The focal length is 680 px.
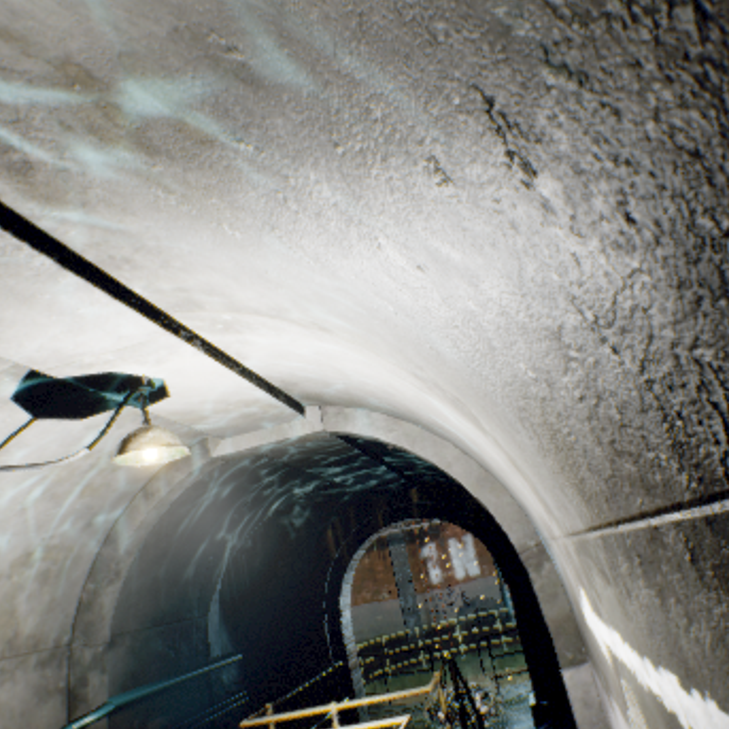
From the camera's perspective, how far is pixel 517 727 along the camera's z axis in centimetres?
1173

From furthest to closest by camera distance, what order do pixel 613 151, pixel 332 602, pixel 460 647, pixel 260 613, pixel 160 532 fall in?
1. pixel 460 647
2. pixel 332 602
3. pixel 260 613
4. pixel 160 532
5. pixel 613 151

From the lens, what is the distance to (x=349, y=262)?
2097mm

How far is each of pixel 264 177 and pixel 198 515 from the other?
21.2ft

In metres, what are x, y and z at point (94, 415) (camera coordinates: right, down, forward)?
(-1.93, 0.39, 4.95)

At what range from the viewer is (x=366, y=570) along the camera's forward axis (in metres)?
26.1

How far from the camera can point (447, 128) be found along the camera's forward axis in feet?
3.22

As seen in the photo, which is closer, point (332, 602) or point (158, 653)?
point (158, 653)

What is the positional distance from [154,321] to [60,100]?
1.76 metres

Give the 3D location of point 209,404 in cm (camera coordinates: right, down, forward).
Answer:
(-116, 32, 515)

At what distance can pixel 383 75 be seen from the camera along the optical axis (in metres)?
1.02

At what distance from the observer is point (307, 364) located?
4.66m

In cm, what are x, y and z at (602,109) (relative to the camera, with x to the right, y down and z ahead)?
(24, -25, 69)

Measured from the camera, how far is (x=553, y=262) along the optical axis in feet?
3.23

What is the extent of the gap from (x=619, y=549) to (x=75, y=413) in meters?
4.11

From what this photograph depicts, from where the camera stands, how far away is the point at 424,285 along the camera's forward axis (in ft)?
5.73

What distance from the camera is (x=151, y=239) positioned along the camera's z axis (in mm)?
2864

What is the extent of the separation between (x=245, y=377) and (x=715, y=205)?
14.3 feet

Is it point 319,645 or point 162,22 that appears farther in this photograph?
point 319,645

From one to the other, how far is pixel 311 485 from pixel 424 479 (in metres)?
2.95

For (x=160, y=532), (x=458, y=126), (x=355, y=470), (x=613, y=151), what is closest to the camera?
(x=613, y=151)

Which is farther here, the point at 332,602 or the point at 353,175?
the point at 332,602

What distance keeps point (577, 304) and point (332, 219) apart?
970mm
